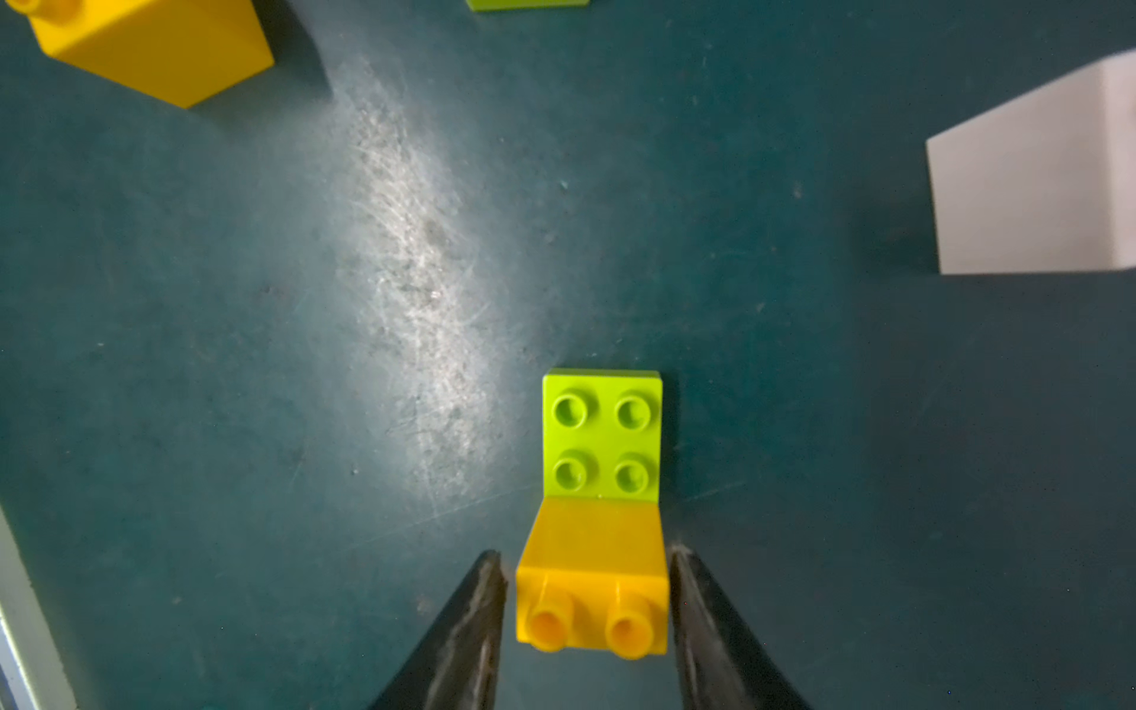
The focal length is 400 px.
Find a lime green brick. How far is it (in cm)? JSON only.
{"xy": [601, 405], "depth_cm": 10.6}
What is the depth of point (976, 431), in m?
0.110
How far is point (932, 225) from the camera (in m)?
0.105
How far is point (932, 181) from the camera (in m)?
0.104
